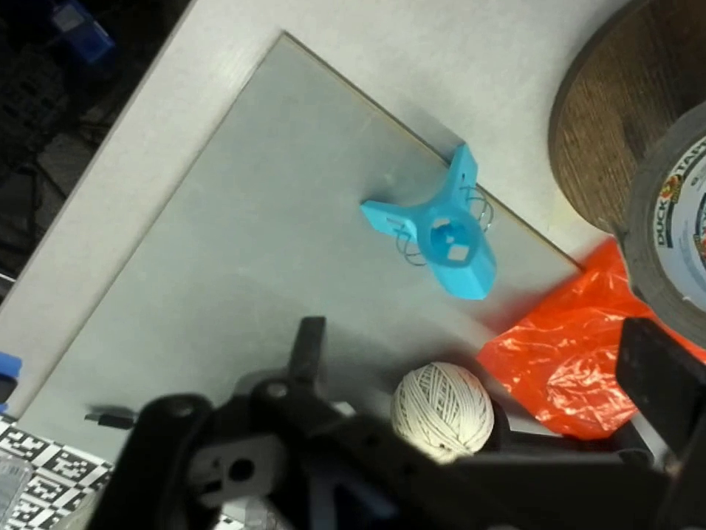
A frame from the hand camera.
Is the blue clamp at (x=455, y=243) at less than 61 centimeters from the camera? Yep
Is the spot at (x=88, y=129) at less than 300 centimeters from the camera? Yep
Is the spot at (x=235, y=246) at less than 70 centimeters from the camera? Yep
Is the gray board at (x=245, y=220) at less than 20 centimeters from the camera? Nope
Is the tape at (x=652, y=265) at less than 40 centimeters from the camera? Yep
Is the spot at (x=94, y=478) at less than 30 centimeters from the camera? Nope
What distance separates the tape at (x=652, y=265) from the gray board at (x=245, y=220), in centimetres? 25.2 centimeters
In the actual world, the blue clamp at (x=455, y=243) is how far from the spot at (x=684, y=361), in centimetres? 17.5 centimeters
